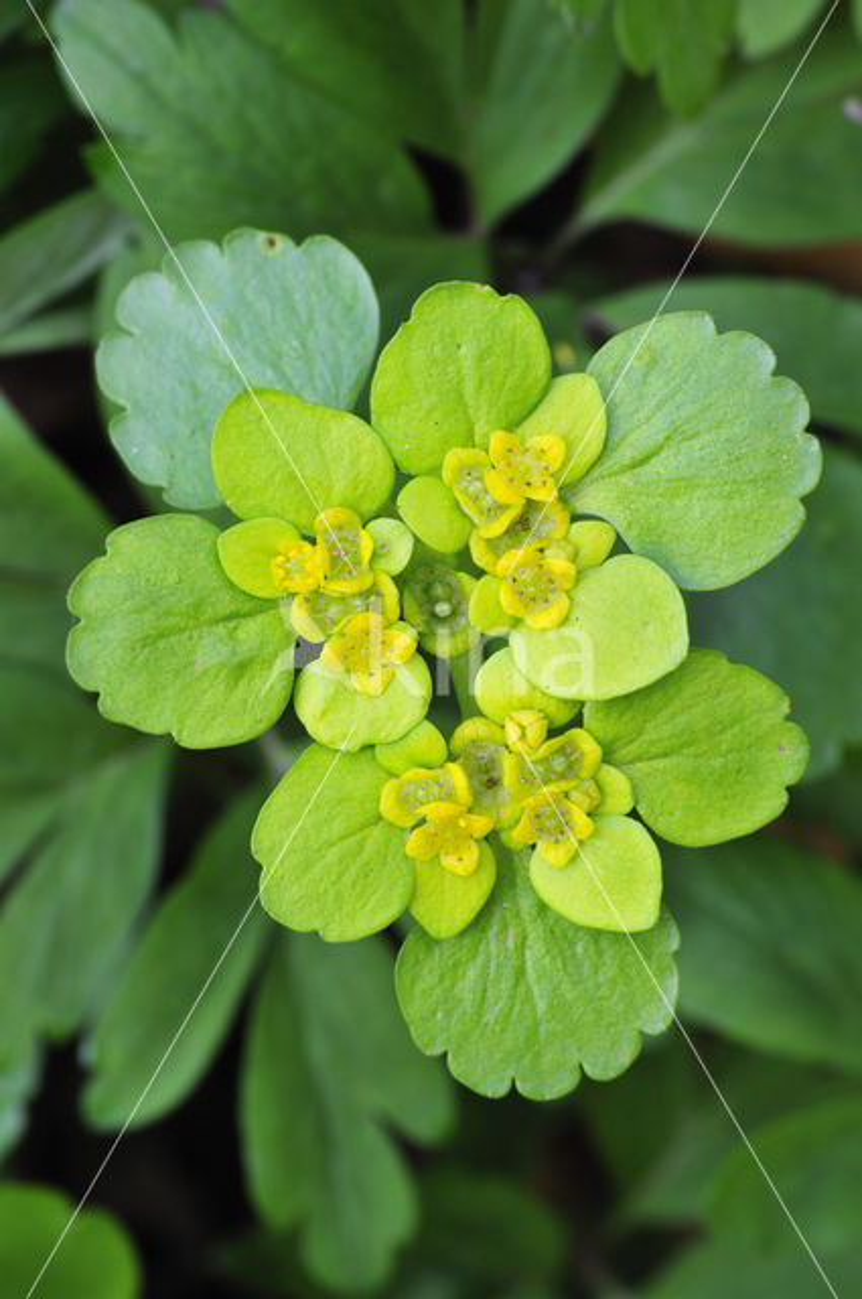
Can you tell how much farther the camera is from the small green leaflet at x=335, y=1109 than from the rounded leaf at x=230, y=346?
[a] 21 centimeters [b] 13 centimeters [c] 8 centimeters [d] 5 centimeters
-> [d] 5 centimeters
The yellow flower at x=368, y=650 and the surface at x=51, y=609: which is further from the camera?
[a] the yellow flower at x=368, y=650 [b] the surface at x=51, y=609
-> [b] the surface at x=51, y=609
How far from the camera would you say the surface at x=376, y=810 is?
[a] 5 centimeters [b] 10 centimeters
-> [b] 10 centimeters
